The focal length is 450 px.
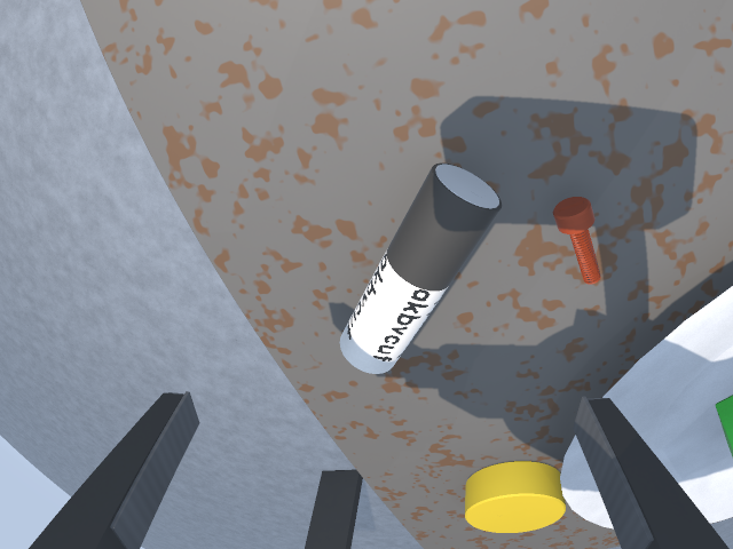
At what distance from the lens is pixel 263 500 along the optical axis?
2.276 m

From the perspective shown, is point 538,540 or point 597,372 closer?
point 597,372

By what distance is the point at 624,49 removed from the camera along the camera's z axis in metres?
0.092

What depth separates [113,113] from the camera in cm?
102.6

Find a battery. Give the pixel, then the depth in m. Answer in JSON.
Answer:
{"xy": [418, 265], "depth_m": 0.118}

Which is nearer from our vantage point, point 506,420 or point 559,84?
point 559,84

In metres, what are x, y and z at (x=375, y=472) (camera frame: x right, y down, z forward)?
(0.003, 0.108, 0.229)

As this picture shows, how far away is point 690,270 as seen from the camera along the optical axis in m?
0.125

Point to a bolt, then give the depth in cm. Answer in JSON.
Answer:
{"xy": [577, 224], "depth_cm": 11.2}

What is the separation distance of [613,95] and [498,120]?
3.3 cm

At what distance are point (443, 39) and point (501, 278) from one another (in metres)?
0.077

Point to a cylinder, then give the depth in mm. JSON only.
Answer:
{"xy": [514, 496], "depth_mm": 189}

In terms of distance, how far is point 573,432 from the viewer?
0.185m

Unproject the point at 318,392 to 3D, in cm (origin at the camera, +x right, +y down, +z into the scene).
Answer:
(-2.1, 5.2, 19.2)

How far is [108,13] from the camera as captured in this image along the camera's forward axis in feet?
0.349

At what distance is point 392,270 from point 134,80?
10.0cm

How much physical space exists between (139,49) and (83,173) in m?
1.331

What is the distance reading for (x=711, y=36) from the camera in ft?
0.269

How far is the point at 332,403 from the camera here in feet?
0.640

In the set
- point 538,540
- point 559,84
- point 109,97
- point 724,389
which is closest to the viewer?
point 559,84
